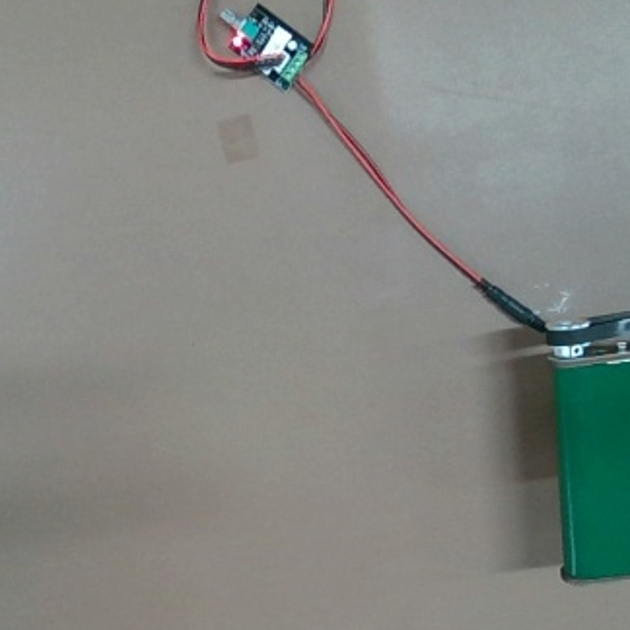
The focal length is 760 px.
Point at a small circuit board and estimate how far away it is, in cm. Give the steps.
Pixel: (261, 35)
Edge pixels: (227, 10), (300, 70)
Apparent span = √((300 - 227)² + (70 - 10)²) = 94 px
Physical span ≈ 6.4 cm
Distance = focal length × physical span / apparent span = 760 × 6.4 / 94 = 51.7 cm
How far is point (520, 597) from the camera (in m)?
0.589
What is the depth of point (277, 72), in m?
0.509
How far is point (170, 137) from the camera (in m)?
0.526
